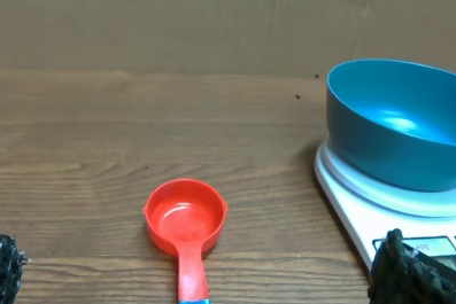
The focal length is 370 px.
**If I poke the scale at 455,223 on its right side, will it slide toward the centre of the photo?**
yes

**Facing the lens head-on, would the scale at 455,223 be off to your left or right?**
left

